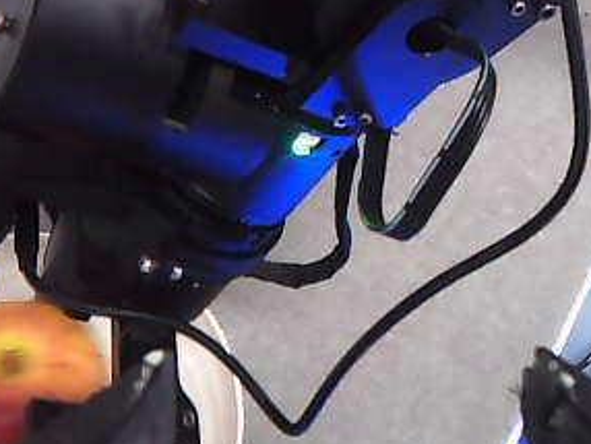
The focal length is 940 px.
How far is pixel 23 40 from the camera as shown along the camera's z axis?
21.3cm

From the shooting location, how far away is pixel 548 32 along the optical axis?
561mm

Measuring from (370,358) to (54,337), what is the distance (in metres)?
0.155

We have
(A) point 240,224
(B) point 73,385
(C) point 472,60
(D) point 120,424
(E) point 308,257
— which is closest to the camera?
(D) point 120,424

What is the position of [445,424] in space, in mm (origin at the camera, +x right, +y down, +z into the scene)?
(68, 92, 427)

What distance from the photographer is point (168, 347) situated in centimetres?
31.3

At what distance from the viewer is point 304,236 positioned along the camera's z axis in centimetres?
48.5

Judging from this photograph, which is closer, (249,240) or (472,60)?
(472,60)

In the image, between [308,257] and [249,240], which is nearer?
[249,240]

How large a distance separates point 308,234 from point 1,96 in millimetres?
277

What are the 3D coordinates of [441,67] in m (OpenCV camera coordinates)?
(0.038, -0.040, 0.241)

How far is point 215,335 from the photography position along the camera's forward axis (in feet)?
1.483

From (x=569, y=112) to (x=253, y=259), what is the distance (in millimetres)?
303

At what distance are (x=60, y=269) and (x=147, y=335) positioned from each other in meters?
0.035

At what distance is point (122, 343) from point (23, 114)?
0.104m

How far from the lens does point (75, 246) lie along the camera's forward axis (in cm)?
27.6

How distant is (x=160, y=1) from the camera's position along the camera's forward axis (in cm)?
22.6

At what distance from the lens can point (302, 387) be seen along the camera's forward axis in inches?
17.35

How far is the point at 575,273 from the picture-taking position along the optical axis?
0.468 meters

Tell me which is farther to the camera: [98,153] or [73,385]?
[73,385]

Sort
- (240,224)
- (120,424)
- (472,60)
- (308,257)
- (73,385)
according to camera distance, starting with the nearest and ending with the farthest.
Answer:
(120,424)
(472,60)
(240,224)
(73,385)
(308,257)

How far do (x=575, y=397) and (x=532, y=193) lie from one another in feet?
1.303

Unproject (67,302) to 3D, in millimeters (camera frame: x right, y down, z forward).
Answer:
(-69, 24, 290)
